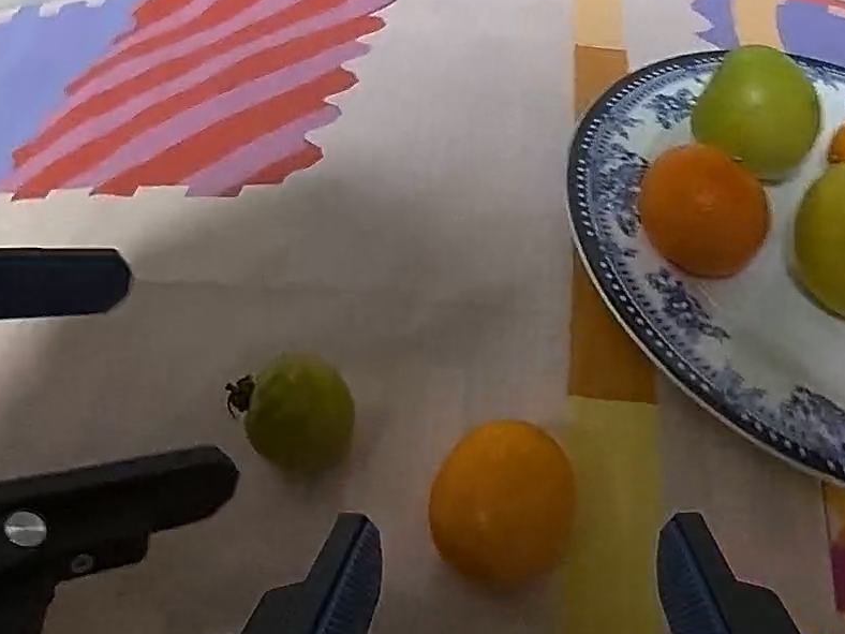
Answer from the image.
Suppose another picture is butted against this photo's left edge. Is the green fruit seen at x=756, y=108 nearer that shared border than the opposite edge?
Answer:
no
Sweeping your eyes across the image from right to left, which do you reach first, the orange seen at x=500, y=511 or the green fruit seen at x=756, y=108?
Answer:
the green fruit
